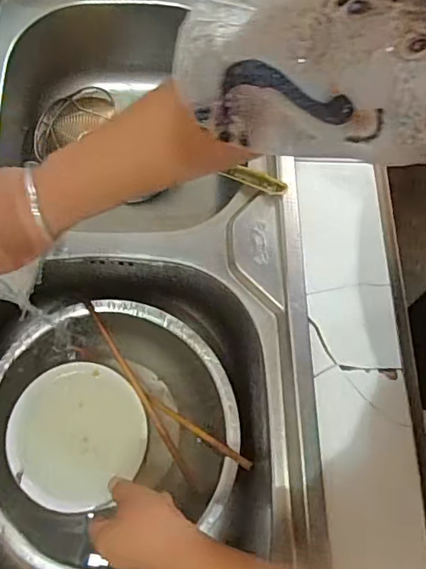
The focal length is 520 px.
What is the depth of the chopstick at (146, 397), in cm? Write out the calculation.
Endpoints: (88, 303), (194, 486)
Physical size ≈ 23.7 cm
Size in the image = √((194 - 88)² + (486 - 303)²) = 211 px
Depth = focal length × physical size / size in the image = 520 × 23.7 / 211 = 58.4 cm
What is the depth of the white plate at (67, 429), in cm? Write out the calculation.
Endpoints: (76, 362), (76, 514)
Physical size ≈ 16.7 cm
Size in the image = 514 - 362 = 152 px
Depth = focal length × physical size / size in the image = 520 × 16.7 / 152 = 57.1 cm
